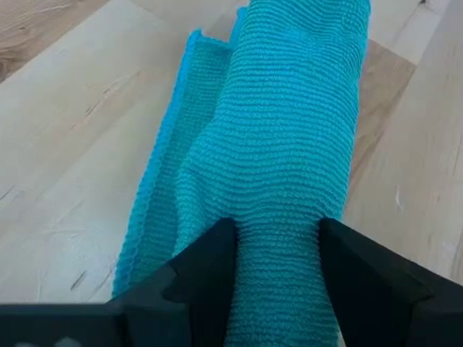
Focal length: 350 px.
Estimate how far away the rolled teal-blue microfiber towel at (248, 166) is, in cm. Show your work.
Real span ~ 6.8 cm
Edges: (150, 158), (347, 176)
Span in pixels = sqrt((347 - 150)**2 + (176 - 158)**2) = 198 px
Distance = focal length * real span / span in pixels = 350 * 6.8 / 198 = 12.0 cm
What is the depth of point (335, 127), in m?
0.12
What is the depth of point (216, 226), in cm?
10.0
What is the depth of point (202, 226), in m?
0.11
